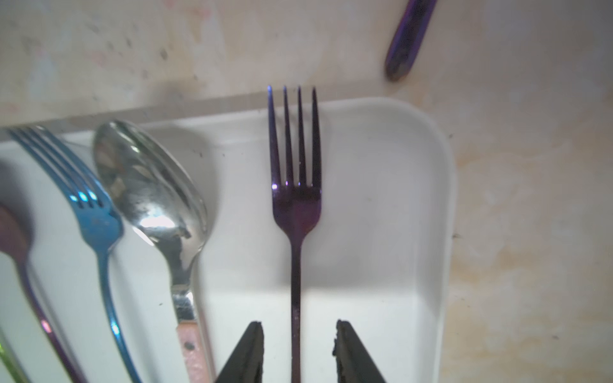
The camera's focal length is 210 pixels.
**Estimate how far from the lens the surface at [104, 77] is. I need it in centimetres. A rough figure will do.**
9 centimetres.

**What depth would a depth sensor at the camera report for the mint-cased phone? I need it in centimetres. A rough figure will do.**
Can't see any mint-cased phone.

**Which is closer to the camera if you compare the surface at [195, 307] and the surface at [547, 26]?**
The surface at [547, 26].

**Depth estimate for the purple metal fork, please. I need it in centimetres. A rough figure will do.**
10 centimetres.

